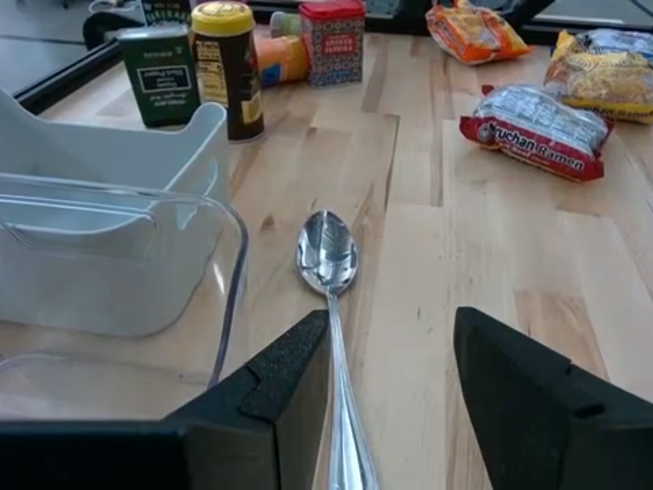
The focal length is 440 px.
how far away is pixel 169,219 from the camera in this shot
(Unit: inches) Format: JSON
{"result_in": 9.0}
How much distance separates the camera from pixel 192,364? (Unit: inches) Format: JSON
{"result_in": 9.3}
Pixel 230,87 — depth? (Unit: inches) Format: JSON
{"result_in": 15.2}
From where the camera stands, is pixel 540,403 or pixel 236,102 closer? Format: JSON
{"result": "pixel 540,403"}
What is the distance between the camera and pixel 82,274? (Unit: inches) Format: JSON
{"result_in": 8.8}
